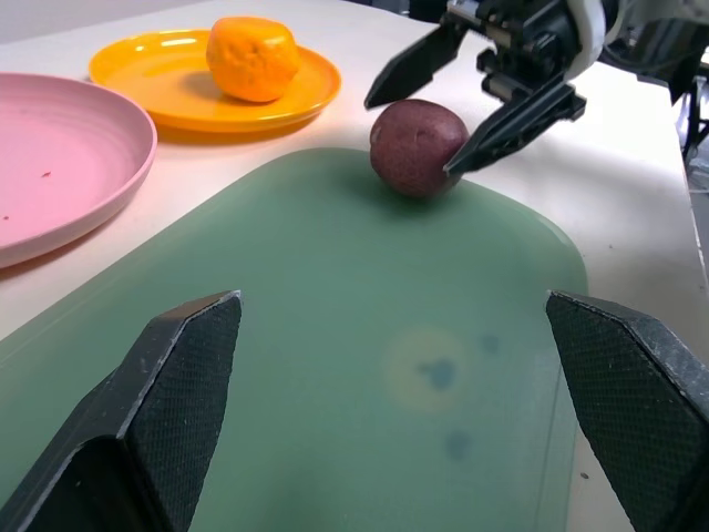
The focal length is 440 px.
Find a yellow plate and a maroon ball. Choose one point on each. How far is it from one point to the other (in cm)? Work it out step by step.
Yellow plate: pixel (158, 69), depth ≈ 38.2 cm
Maroon ball: pixel (417, 135), depth ≈ 24.1 cm
Gap across the image ≈ 23.1 cm
Depth gap = 38.2 − 24.1 = 14.1 cm
Straight-line distance = √(gap across the image² + depth gap²) = √(23.1² + 14.1²) = 27.1 cm
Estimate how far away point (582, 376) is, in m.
0.09
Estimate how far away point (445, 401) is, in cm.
17.6
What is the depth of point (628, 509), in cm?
7.1
